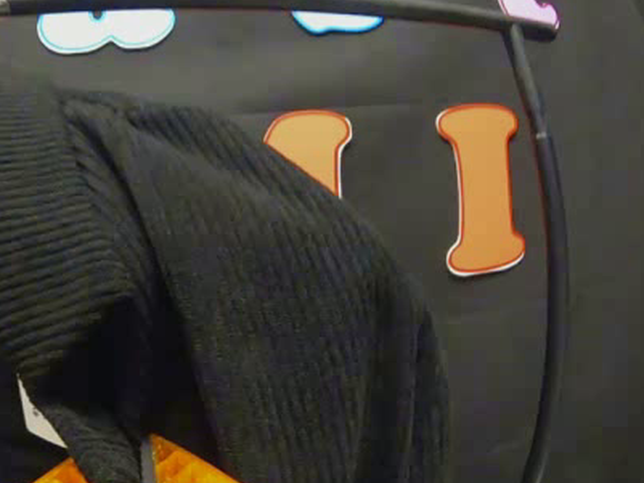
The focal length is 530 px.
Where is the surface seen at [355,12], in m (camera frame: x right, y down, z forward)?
(0.035, -0.172, 0.322)

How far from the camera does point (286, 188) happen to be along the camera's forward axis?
0.561ft

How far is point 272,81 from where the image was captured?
797 mm

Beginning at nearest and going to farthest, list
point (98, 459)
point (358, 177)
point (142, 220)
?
point (98, 459) < point (142, 220) < point (358, 177)

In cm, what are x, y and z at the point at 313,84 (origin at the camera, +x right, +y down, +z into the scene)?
(-0.1, -28.7, 81.1)

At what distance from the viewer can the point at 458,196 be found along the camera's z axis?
0.86 m

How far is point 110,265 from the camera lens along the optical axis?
0.12 m

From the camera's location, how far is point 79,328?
4.56 inches

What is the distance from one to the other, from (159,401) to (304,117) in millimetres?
711

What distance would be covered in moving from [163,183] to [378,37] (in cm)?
80.9

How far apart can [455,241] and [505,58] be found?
409mm

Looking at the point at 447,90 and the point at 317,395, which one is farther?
the point at 447,90

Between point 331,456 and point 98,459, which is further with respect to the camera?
point 331,456

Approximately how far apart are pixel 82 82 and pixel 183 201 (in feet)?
2.43

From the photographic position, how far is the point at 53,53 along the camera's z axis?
734mm

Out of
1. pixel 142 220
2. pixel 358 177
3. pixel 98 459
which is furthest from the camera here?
pixel 358 177

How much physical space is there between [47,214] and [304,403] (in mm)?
97

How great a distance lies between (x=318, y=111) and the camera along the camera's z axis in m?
0.81

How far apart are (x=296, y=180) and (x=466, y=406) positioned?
2.761ft

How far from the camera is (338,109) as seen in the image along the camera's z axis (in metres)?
0.82

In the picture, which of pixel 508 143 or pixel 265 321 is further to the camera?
pixel 508 143

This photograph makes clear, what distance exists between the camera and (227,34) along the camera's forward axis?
79.7 centimetres

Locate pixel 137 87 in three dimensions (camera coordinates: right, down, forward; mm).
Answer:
(-289, -286, 758)
